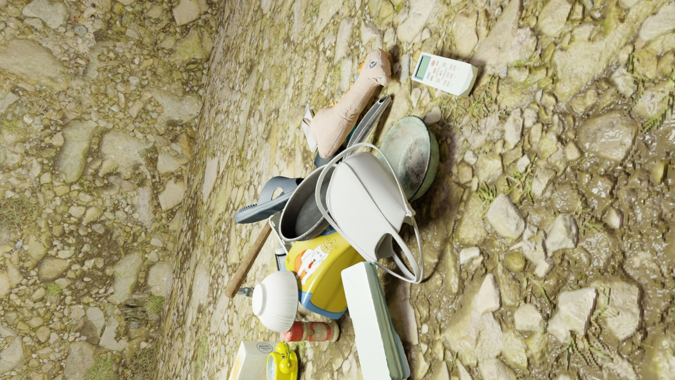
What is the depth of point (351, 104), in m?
1.000
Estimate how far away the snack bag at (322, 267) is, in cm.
96.1
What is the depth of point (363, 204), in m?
0.733
